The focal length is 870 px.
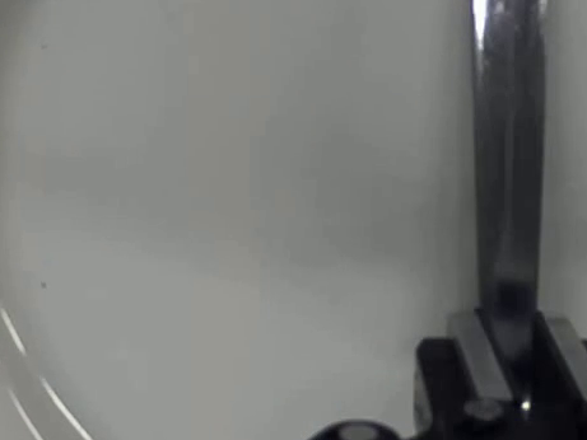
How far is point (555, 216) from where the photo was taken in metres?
0.172

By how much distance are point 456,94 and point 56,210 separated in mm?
85

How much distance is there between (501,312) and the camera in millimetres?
167

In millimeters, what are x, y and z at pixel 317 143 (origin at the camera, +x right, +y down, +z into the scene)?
(5, -15, 178)

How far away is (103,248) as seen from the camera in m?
0.182

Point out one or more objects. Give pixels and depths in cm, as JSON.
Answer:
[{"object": "shiny metal utensil", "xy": [512, 64], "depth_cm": 16.9}]

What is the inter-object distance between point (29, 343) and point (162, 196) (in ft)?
0.135

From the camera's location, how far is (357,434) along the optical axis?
11.9 centimetres

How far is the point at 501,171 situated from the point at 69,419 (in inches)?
3.99

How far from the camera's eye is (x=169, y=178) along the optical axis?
181 mm

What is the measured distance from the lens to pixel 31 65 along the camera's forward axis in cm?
18.3

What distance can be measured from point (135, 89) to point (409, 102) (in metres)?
0.056

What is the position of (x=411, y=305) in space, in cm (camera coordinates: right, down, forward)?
(2.4, 1.7, 17.4)

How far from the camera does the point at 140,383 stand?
7.08 inches

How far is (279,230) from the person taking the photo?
0.178 metres
